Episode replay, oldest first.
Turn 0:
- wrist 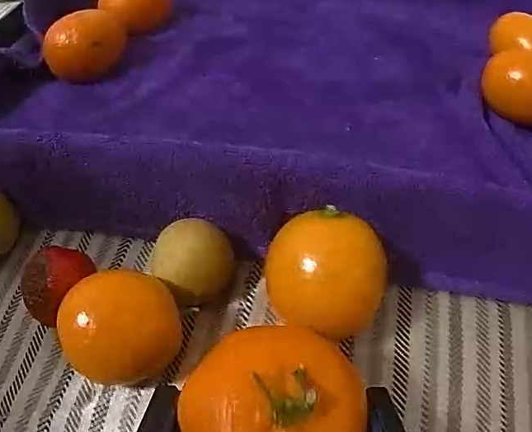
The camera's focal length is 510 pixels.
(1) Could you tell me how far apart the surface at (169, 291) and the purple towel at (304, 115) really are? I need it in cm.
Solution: 10.2
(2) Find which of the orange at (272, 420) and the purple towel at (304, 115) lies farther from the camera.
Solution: purple towel
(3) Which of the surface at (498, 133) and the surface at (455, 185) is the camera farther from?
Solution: surface at (498, 133)
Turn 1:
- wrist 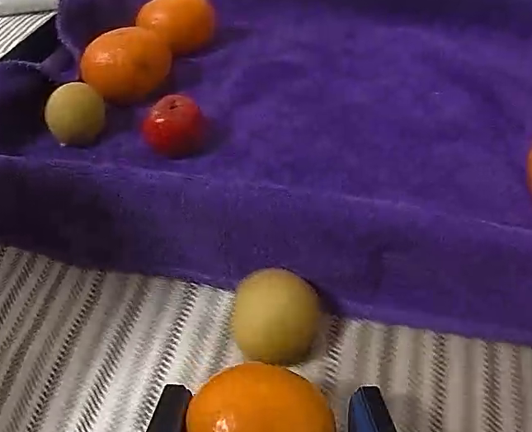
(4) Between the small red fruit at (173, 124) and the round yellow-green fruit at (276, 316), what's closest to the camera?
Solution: round yellow-green fruit
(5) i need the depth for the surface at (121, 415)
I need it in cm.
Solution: 12.9
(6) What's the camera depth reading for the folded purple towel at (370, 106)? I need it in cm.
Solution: 21.5
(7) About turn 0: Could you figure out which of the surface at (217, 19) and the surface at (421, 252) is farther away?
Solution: surface at (217, 19)
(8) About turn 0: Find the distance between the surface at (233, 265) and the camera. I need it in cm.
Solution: 14.9
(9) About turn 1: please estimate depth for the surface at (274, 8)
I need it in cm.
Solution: 28.5
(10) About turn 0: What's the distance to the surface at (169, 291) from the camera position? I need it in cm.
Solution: 13.4
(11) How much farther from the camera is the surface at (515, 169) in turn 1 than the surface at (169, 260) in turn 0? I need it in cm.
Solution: 4.0
